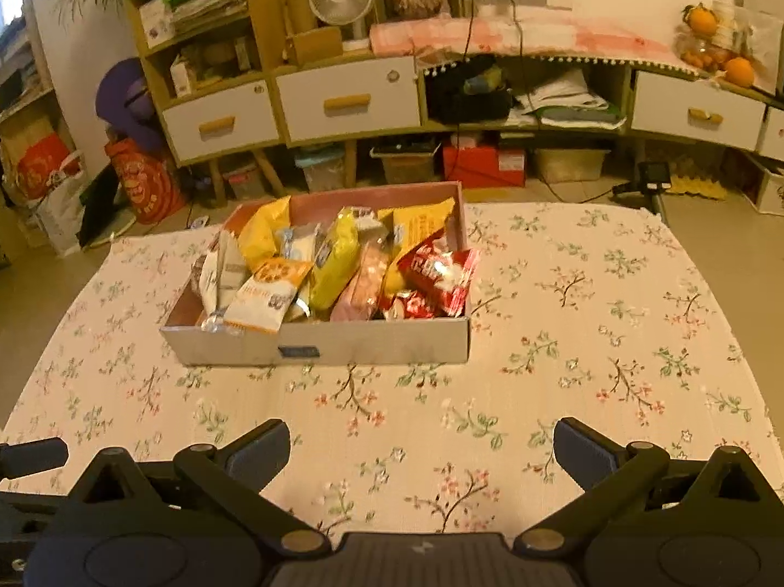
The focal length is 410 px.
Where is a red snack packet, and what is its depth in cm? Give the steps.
Position in the image: (441, 272)
Endpoints: (424, 293), (462, 251)
Size in pixels = sqrt((462 - 424)**2 + (293 - 251)**2) = 57 px
True size ~ 4.1 cm
Depth = focal length * true size / size in pixels = 410 * 4.1 / 57 = 29.5 cm
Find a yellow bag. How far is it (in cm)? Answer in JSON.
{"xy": [259, 247], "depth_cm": 35.0}
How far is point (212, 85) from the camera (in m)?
0.902
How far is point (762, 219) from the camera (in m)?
0.972
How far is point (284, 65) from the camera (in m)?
0.902
